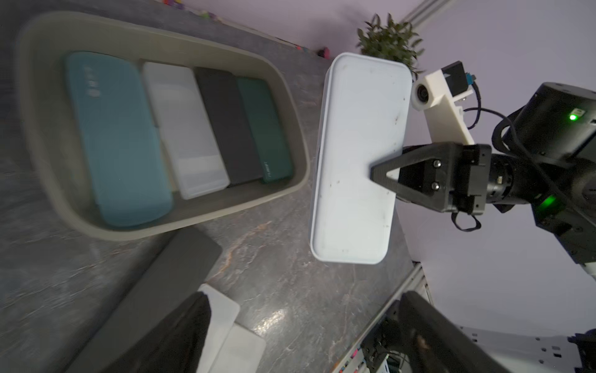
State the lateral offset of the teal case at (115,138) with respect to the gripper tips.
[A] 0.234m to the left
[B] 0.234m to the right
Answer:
[A]
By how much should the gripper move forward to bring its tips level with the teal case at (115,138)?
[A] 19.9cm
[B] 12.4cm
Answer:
[A]
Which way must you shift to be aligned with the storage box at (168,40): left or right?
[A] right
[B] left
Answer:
[B]
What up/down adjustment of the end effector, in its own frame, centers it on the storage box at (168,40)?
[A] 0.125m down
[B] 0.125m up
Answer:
[B]
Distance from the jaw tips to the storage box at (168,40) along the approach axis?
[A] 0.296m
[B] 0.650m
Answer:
[A]
